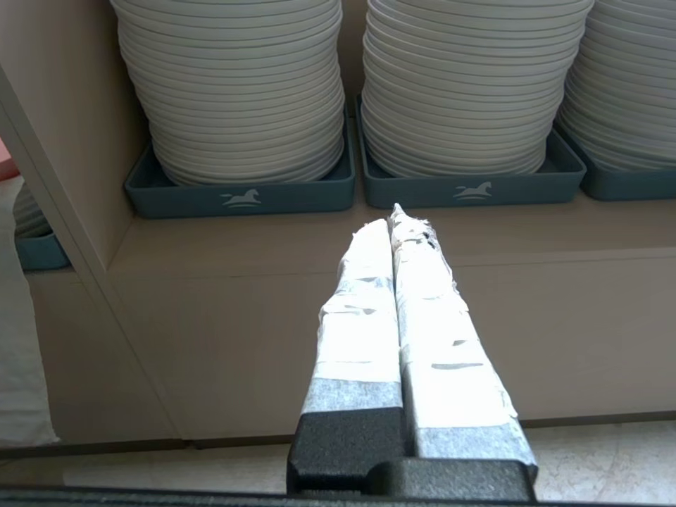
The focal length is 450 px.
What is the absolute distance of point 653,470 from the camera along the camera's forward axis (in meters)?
0.663

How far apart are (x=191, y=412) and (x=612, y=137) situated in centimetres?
64.1

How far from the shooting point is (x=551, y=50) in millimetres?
433

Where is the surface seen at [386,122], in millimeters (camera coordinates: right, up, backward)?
(55, 148, -514)

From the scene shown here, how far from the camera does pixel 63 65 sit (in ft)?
1.333

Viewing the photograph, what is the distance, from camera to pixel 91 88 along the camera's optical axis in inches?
17.69

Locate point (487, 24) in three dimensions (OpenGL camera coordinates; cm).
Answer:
(13.6, 20.9, -40.8)

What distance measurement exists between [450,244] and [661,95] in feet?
0.908

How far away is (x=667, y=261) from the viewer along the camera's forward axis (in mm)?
475

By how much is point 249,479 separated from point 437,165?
1.747ft

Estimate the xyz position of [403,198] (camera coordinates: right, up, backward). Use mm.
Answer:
(74, 62, -512)

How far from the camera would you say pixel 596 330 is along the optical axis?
0.545 metres

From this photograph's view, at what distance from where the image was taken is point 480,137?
0.478 meters

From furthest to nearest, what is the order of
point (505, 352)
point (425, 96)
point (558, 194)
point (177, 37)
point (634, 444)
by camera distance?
1. point (634, 444)
2. point (505, 352)
3. point (558, 194)
4. point (425, 96)
5. point (177, 37)

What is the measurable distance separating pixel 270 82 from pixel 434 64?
0.161 metres

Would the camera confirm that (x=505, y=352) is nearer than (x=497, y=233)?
No

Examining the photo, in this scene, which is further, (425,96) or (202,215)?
(202,215)

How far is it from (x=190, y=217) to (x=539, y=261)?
1.260ft

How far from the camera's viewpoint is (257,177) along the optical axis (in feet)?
1.637

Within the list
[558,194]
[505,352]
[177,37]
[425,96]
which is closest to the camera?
[177,37]

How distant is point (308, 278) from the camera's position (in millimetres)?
470

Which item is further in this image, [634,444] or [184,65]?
[634,444]
